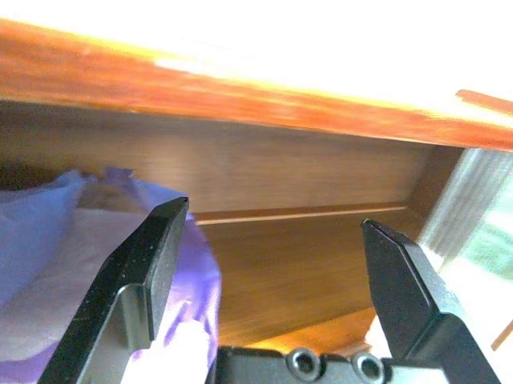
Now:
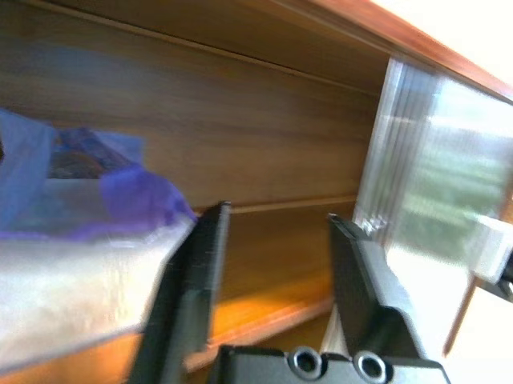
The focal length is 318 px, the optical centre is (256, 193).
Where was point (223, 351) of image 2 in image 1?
on the gripper
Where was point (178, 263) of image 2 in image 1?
on the gripper
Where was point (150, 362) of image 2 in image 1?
on the gripper
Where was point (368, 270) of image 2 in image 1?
on the gripper
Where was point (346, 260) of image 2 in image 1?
on the gripper
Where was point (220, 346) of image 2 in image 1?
on the gripper
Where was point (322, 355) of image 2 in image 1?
on the gripper
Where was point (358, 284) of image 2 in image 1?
on the gripper
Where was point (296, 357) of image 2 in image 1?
on the gripper
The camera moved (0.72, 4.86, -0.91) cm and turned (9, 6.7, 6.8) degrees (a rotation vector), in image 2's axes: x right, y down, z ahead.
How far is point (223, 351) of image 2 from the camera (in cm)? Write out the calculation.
Same point in image 1: it moves with the camera, so can't triangulate
Estimated depth ≈ 5.4 cm
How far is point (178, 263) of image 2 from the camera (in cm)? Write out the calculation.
Same point in image 1: it moves with the camera, so can't triangulate
Estimated depth ≈ 7.7 cm
